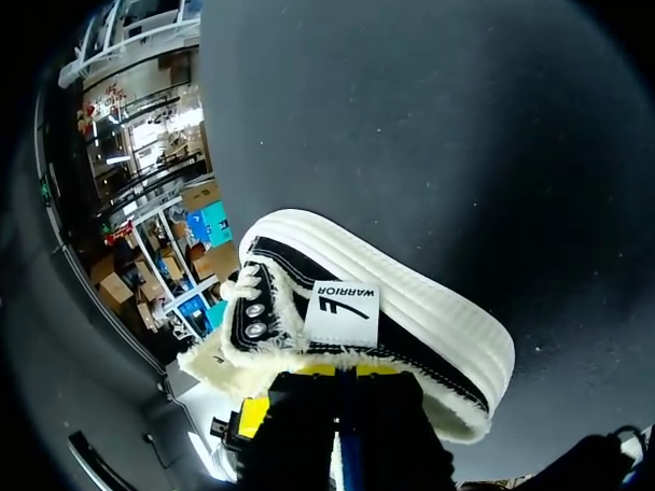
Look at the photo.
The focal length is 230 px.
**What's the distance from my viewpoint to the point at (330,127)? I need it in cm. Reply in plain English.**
The camera is separated from the point at (330,127) by 12.5 centimetres.

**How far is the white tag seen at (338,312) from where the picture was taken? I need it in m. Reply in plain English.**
Looking through the camera, the white tag seen at (338,312) is about 0.106 metres away.

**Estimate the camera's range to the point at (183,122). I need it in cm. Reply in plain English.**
The z-distance from the camera to the point at (183,122) is 318.4 centimetres.

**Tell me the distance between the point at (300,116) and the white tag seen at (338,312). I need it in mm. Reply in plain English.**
distance from the point at (300,116) to the white tag seen at (338,312) is roughly 131 millimetres

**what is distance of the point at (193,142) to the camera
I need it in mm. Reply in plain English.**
The point at (193,142) sits 3301 millimetres from the camera.

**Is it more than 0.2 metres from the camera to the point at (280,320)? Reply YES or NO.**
NO

